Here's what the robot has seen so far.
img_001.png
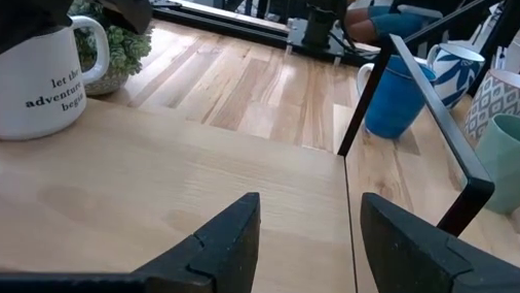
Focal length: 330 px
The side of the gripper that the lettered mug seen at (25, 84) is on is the left.
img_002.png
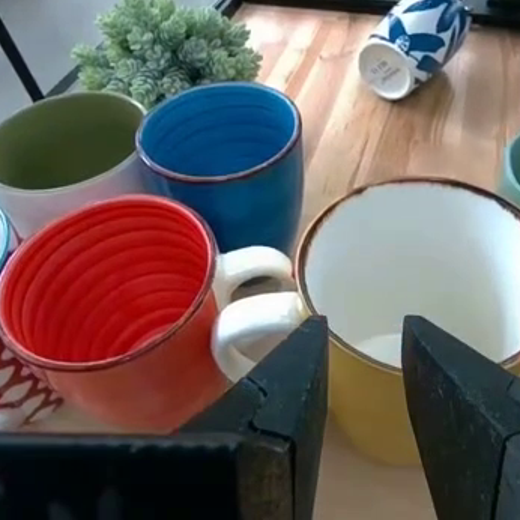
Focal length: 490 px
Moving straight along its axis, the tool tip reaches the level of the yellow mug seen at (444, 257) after 9.9 cm.
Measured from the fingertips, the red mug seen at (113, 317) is 17.5 cm away.
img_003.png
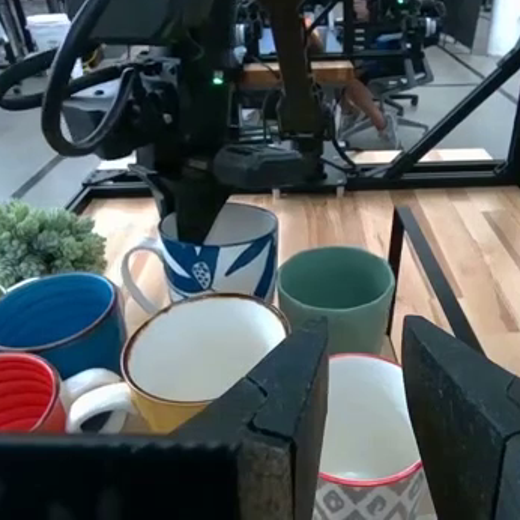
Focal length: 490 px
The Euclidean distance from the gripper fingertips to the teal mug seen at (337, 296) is 30.4 cm.
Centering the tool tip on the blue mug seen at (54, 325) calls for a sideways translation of 21.8 cm left.
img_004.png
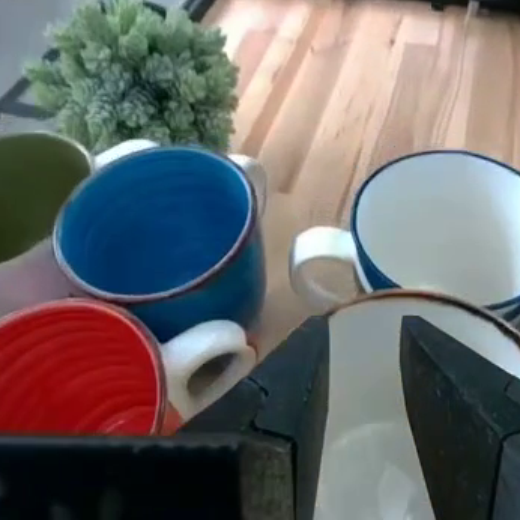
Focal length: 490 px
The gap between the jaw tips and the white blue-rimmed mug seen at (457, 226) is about 11.2 cm.
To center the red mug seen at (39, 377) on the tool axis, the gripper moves 12.6 cm left and 5.9 cm down.
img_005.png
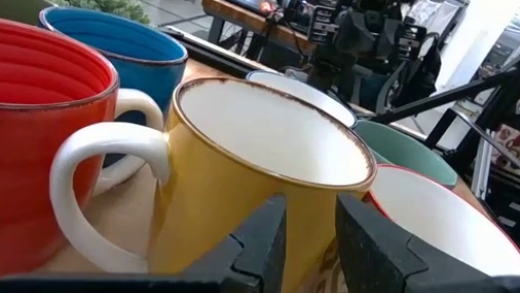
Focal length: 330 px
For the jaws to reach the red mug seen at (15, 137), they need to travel 10.5 cm left, 2.0 cm up and 1.3 cm forward.
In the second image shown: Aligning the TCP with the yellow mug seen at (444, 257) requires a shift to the right.
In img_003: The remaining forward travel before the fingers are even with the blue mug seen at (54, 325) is 23.0 cm.
